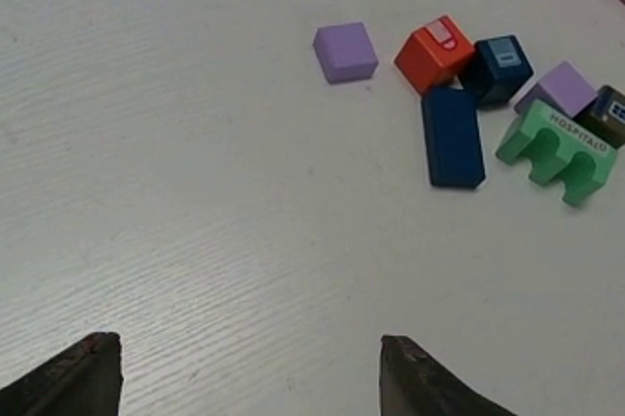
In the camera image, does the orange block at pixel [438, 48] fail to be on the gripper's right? No
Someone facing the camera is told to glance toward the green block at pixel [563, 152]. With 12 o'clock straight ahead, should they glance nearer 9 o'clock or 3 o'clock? 9 o'clock
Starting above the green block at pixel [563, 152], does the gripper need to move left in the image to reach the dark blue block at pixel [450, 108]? Yes
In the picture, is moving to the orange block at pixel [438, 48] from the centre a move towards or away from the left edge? Away from
